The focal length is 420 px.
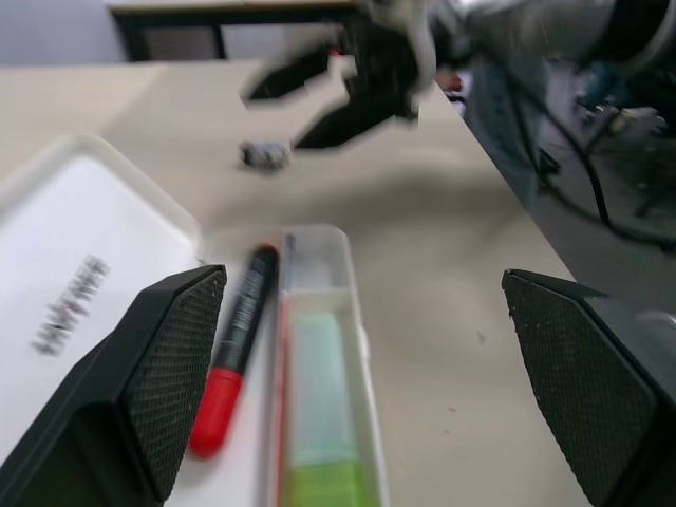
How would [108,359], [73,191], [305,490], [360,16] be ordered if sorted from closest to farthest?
[108,359], [305,490], [73,191], [360,16]

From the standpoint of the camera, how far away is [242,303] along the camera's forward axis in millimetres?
211

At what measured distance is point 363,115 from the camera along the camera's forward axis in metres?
0.252

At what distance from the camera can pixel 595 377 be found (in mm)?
67

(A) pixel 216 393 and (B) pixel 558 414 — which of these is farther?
(A) pixel 216 393

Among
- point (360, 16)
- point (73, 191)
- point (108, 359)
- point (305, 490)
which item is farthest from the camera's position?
point (360, 16)

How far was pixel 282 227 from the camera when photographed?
0.954 feet

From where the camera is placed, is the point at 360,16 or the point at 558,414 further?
the point at 360,16

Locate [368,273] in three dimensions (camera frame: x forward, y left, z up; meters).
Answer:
(0.253, -0.019, -0.011)

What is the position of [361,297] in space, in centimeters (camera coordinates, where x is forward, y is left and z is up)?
(23.8, -1.5, -2.4)

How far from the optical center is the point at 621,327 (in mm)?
67

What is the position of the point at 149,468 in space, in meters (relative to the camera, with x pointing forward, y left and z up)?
(0.064, 0.029, -0.033)

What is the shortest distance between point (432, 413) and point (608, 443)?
122 millimetres

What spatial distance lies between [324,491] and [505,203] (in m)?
0.247

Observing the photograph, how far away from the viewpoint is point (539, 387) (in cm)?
8.6

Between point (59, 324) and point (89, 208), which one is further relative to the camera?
point (89, 208)

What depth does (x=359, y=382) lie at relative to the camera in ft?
0.618

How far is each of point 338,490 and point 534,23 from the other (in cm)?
29.5

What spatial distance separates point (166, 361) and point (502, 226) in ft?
0.873

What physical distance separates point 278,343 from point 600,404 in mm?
151

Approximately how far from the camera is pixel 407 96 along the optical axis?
0.822ft

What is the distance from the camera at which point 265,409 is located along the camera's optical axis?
181 millimetres

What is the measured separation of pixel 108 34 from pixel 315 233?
928 millimetres
